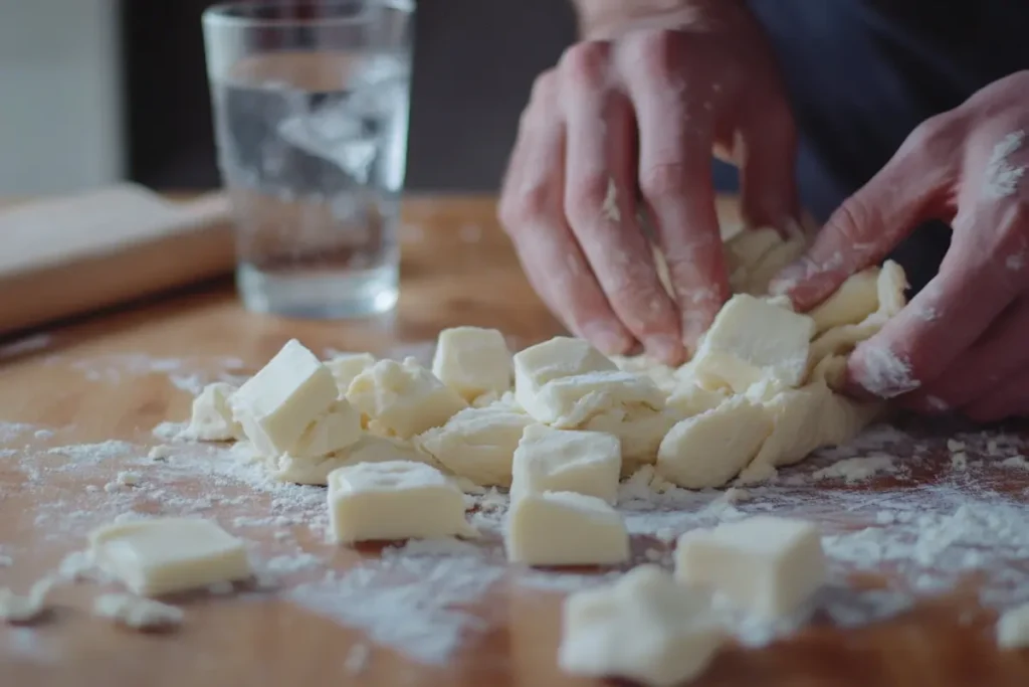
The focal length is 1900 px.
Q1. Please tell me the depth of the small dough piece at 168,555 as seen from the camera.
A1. Around 0.410 m

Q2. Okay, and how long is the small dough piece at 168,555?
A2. Around 0.034 m

